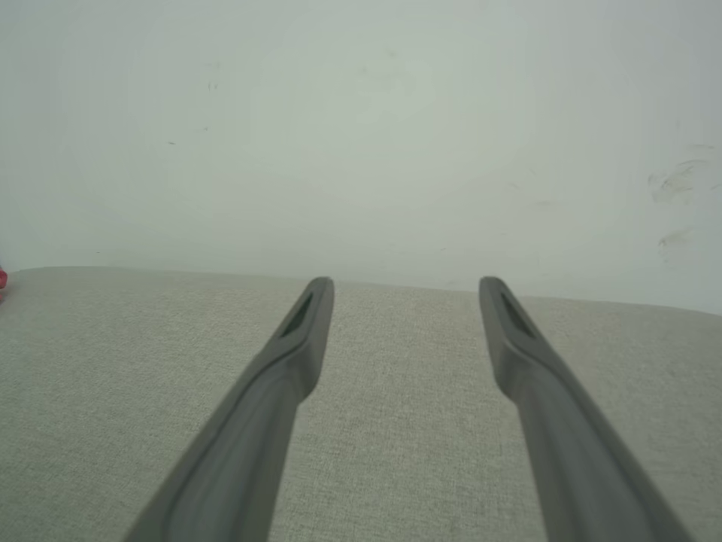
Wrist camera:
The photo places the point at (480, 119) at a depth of 53.4 cm.
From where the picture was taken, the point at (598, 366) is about 30.9 cm away.
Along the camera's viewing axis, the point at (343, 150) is 61.3 cm out.
